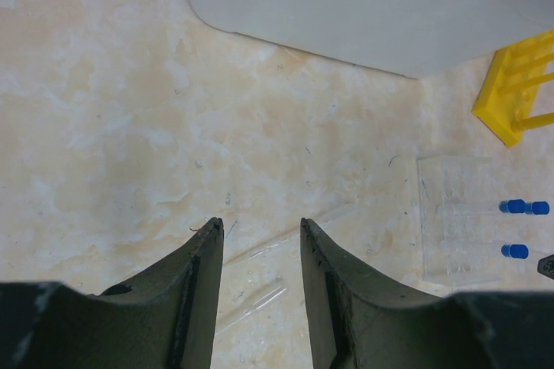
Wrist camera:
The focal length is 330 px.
To shove the blue lid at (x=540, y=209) toward the middle of the image, which side of it do you press on, right or left? Answer: right
Assuming grippers parked at each side edge of the image and the closer one picks things up, will the right gripper pick up the blue lid? Answer: yes
